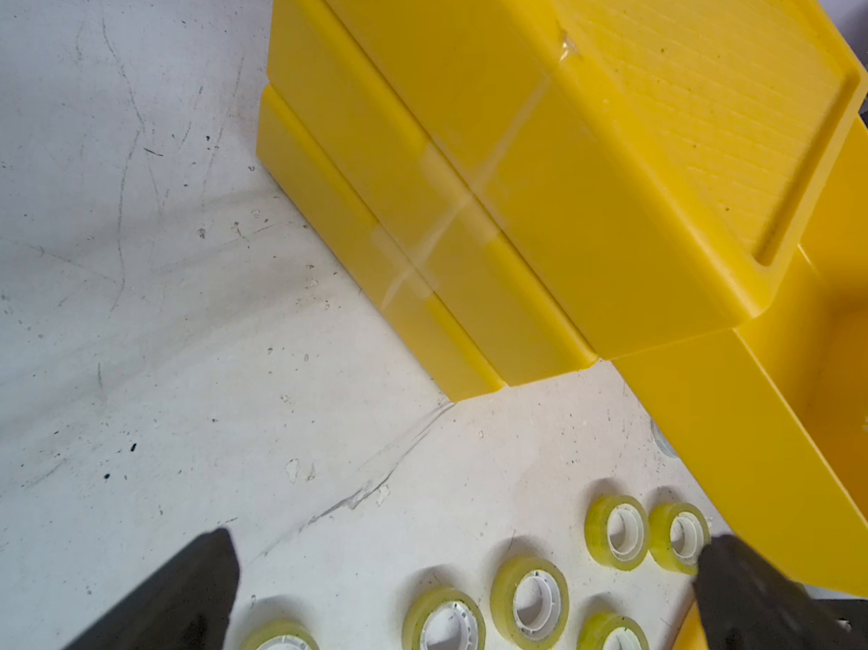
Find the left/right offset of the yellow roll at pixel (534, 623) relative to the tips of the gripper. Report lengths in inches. 1.5 in right
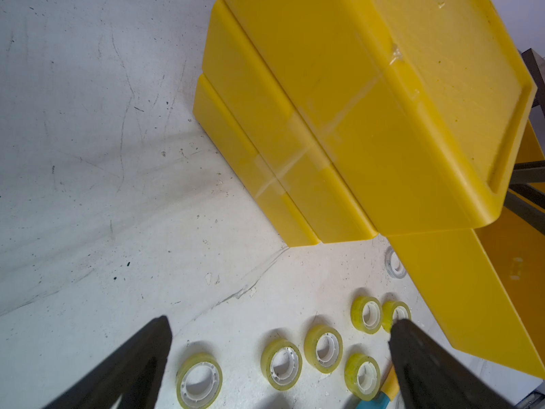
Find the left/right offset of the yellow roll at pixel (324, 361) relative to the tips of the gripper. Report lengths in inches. 2.0 in right
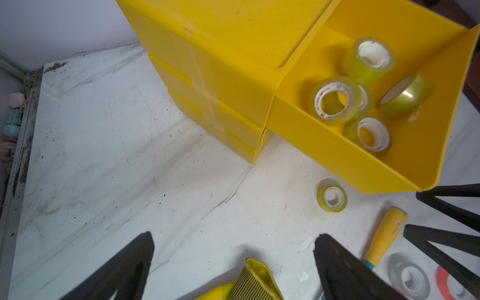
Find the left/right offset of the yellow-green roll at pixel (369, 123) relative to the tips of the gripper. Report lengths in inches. 5.8 in right
